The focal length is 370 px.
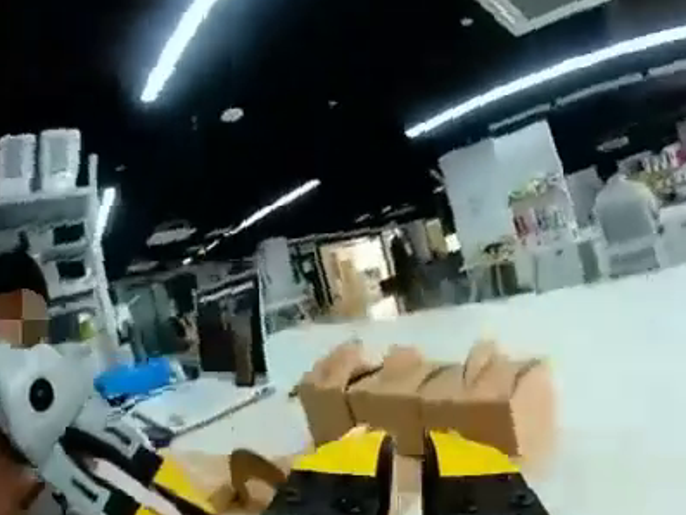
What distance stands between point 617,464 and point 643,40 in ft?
13.700

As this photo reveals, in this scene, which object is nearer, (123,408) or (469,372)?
(469,372)

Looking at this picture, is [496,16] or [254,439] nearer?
[254,439]

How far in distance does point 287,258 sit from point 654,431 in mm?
5386

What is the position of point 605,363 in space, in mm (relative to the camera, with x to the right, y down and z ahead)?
(344, 145, 379)

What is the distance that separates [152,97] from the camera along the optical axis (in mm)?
2359

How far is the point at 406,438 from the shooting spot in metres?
0.327

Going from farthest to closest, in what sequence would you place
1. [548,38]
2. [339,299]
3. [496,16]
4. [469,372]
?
[339,299], [548,38], [496,16], [469,372]

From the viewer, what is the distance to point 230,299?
855mm

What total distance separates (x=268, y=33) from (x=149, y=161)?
2.103m

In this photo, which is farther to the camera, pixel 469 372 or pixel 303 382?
pixel 303 382

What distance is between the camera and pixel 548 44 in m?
2.655

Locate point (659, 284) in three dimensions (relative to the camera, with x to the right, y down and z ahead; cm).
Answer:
(69.9, 5.9, 58.8)

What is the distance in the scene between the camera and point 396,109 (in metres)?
3.803

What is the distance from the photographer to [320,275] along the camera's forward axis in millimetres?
5369

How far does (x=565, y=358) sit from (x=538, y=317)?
289 millimetres

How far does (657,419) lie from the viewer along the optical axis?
0.720 ft

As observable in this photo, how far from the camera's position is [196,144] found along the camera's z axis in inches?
140.19

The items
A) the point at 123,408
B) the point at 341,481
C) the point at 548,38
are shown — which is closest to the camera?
the point at 341,481

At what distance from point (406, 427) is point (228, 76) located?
306.4 centimetres

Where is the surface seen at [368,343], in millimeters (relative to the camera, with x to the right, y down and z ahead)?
(68, 234, 979)

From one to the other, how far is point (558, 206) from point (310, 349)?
340.5 centimetres

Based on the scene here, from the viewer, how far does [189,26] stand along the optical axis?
69.61 inches
